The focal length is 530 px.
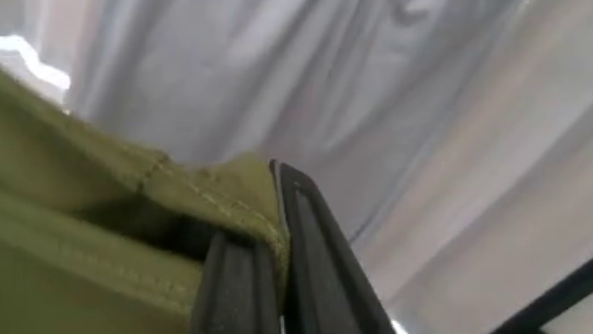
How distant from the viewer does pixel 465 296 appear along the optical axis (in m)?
1.226

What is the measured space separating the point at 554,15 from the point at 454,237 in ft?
1.469

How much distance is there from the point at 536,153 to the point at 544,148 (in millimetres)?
16

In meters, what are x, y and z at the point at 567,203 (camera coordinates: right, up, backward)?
(0.497, -0.068, -1.060)

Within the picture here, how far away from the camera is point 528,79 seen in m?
0.984

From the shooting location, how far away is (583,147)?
1009 millimetres

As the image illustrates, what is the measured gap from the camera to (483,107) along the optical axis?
103.2 centimetres

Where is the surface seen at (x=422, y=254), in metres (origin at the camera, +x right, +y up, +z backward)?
(0.260, -0.183, -1.162)

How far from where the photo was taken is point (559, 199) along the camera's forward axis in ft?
3.484

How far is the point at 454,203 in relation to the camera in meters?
1.102

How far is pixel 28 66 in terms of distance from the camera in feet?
4.722

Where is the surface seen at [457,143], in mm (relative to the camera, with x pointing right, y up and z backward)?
(301, 44, -1074)

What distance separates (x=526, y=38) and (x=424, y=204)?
1.182ft

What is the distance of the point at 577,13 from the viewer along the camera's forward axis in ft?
3.004

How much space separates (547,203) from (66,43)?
1.212 m

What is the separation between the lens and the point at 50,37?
1414mm
